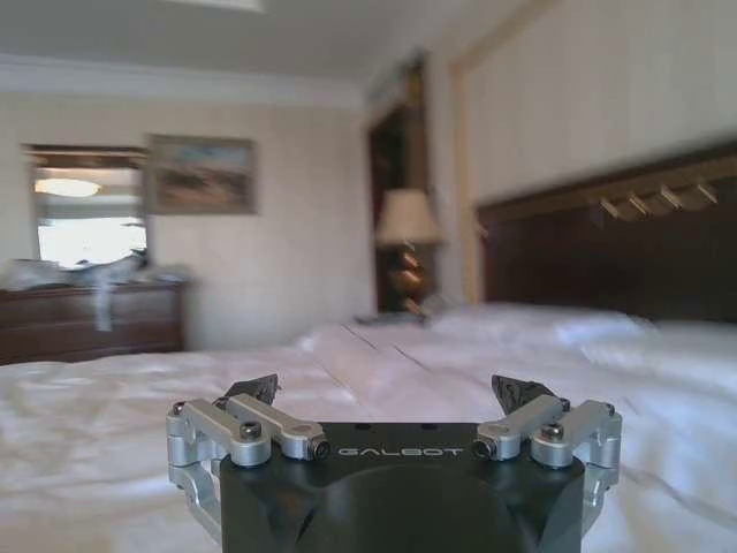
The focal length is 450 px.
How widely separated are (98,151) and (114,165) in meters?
0.139

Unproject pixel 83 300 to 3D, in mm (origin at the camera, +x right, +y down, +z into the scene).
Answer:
(-1799, 134, 2876)

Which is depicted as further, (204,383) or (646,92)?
(646,92)

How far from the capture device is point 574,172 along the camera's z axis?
1772 mm

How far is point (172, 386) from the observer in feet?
3.924

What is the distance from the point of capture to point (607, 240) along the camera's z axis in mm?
1593

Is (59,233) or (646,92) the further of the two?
(59,233)

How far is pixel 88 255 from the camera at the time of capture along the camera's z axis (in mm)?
3270

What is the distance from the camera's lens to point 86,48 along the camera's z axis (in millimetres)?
3063

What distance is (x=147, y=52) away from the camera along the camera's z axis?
3.175 meters

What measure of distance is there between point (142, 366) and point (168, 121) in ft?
8.594

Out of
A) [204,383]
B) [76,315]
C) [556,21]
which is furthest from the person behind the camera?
[76,315]

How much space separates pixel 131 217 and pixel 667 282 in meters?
3.368

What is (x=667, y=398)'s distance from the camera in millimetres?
635

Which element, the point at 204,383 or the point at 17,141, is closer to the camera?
the point at 204,383

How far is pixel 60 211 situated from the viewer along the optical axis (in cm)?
320.8

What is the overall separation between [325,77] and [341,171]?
78.2 cm

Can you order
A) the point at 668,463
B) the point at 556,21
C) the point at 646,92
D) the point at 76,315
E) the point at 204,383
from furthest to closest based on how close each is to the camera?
the point at 76,315
the point at 556,21
the point at 646,92
the point at 204,383
the point at 668,463

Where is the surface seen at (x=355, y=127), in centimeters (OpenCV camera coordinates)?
(-7.2, -134.4, 397.8)

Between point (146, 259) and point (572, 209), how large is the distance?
2891 millimetres

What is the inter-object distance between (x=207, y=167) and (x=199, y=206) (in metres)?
0.320

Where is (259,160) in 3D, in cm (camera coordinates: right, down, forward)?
(-85.3, -97.8, 370.8)

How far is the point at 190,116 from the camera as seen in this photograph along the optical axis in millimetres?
3526
